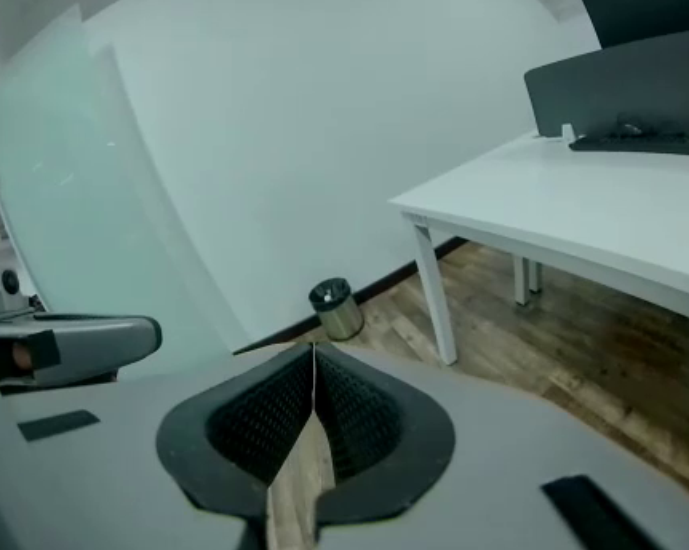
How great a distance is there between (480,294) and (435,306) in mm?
591

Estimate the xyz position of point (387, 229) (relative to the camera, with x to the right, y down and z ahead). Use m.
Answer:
(0.279, -0.285, 1.520)

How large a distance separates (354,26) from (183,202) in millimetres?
1459

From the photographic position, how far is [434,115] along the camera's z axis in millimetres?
1328

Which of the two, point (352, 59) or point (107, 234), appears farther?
point (352, 59)

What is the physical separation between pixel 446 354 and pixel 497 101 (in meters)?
1.877

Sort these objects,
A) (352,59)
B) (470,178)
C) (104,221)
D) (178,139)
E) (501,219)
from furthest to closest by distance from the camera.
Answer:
(352,59) > (178,139) > (104,221) > (470,178) > (501,219)

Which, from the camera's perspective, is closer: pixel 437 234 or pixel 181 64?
pixel 181 64

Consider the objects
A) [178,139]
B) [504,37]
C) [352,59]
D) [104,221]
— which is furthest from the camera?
[504,37]

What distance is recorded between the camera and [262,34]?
854 millimetres

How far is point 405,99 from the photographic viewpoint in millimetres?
1234

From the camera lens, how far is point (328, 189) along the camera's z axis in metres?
1.302

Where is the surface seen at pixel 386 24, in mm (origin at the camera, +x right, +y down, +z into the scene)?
(309, -1533, 1010)

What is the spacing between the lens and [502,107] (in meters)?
1.463

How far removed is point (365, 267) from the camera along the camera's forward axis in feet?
5.157

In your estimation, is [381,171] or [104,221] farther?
[381,171]

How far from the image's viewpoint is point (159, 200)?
989 millimetres

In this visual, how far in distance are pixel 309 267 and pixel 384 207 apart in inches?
23.49

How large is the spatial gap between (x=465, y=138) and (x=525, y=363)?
144.9 cm

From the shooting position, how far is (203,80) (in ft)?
2.856

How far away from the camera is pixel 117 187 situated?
73.4cm

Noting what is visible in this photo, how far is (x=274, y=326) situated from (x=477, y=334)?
1.145m

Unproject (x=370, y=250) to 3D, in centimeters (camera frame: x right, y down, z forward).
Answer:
(16.3, -15.4, 153.4)
